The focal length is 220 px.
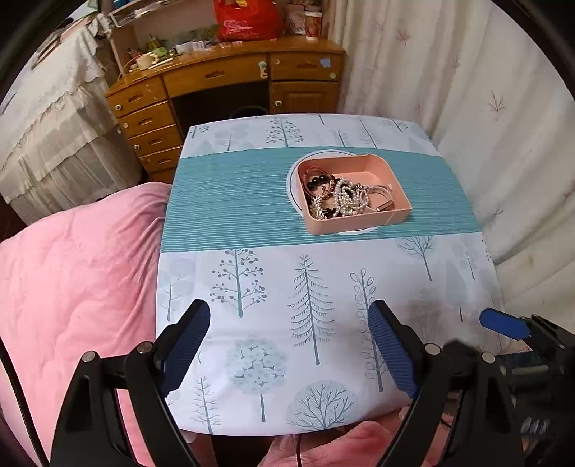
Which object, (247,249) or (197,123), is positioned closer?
(247,249)

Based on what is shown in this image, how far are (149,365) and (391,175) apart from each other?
0.422 metres

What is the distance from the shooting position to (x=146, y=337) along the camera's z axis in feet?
1.353

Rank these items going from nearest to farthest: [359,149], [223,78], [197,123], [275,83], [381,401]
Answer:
[381,401] → [359,149] → [223,78] → [275,83] → [197,123]

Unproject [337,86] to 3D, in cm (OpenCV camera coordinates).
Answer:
(25.6, -78.0, 86.9)

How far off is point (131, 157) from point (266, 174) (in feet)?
3.918

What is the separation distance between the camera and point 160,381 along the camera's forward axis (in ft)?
0.201

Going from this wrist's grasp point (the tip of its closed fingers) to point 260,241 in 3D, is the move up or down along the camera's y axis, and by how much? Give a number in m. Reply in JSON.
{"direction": "up", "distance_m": 0.039}

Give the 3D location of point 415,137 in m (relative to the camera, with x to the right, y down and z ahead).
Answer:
(0.361, -0.296, 0.486)

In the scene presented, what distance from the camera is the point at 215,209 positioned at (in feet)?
1.230

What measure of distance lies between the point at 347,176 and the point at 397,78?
522 mm

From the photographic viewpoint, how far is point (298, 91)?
888 mm

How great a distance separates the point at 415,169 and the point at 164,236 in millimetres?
547

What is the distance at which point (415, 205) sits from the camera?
1.261ft

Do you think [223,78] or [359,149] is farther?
[223,78]

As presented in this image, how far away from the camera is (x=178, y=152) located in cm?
109.3

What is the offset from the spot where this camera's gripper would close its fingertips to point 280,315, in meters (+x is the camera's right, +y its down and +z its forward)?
(-0.008, 0.067, 0.169)

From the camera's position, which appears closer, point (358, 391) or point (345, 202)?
point (358, 391)

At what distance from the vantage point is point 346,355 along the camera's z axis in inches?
10.80

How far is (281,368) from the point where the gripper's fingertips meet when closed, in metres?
0.192

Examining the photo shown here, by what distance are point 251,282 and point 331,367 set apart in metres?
0.169

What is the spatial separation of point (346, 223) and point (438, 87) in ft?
1.740

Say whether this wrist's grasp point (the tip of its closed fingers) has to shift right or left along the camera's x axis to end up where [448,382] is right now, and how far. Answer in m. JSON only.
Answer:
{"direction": "right", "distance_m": 0.058}

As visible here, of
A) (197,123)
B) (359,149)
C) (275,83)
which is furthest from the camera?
(197,123)

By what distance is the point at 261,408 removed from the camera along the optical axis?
0.241m

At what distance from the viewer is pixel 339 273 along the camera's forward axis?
1.069 feet

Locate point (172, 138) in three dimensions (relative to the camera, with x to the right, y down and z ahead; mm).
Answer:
(-624, -582, 998)
